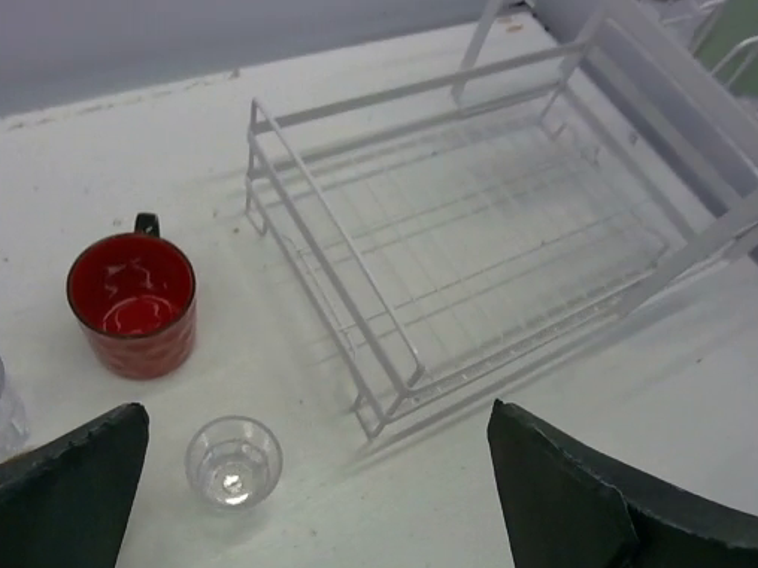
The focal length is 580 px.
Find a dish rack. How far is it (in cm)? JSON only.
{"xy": [460, 237], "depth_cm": 59.8}
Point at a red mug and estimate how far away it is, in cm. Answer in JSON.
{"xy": [132, 282], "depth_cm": 46.6}
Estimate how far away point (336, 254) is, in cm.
55.8
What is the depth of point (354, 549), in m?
0.440
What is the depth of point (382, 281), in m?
0.555
